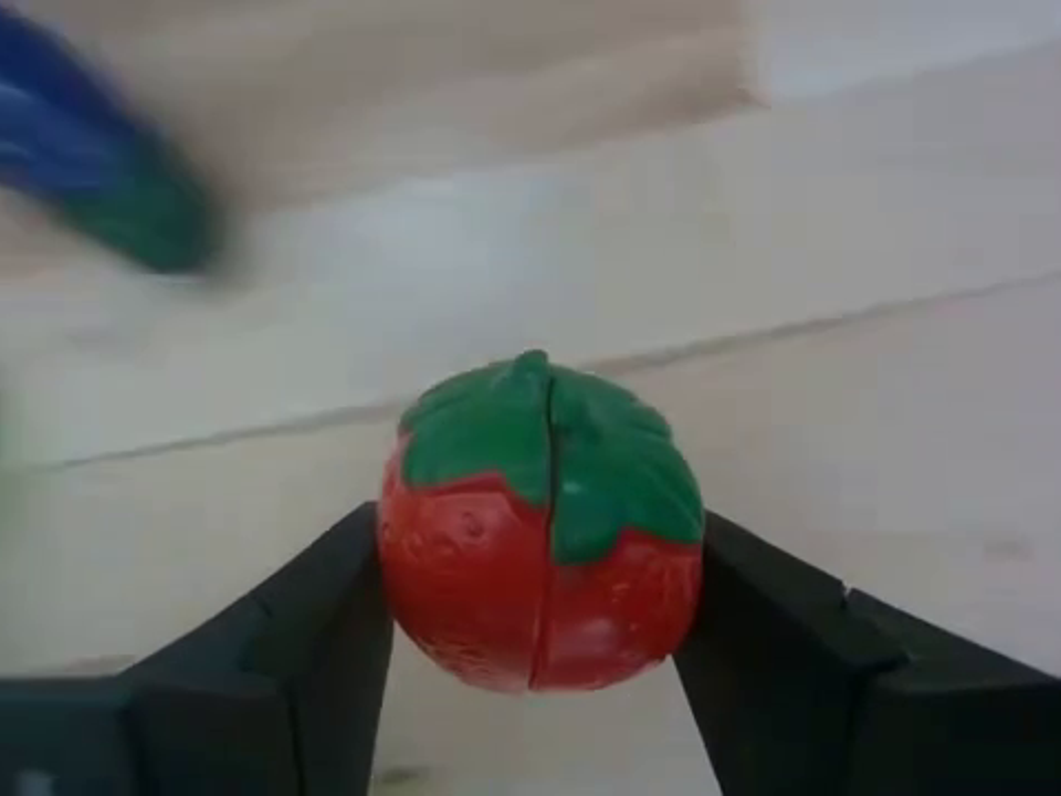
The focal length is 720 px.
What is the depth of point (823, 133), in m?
0.139
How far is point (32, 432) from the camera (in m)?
0.157
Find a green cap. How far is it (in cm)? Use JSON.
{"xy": [613, 469], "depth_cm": 8.1}
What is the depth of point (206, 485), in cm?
15.3
